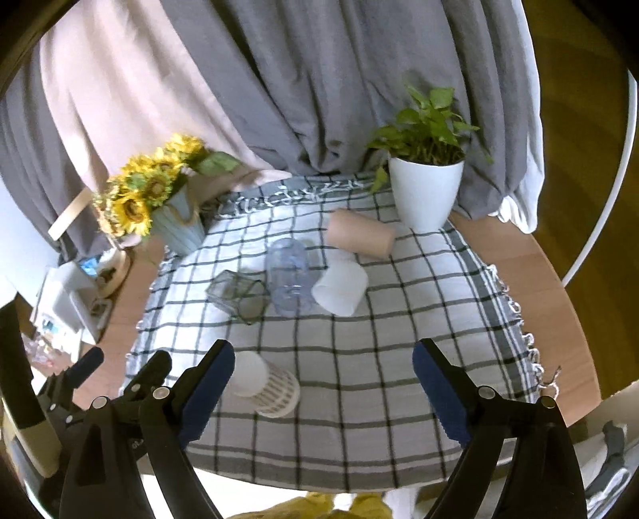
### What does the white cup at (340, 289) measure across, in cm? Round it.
6 cm.

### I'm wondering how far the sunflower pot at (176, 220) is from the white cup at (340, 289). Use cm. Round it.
39 cm.

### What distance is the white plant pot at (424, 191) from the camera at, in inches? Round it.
15 in.

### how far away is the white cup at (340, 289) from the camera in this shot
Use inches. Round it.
13 in.

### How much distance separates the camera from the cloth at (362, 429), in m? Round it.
0.26 m.

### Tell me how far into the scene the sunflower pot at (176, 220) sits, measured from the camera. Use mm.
462 mm.

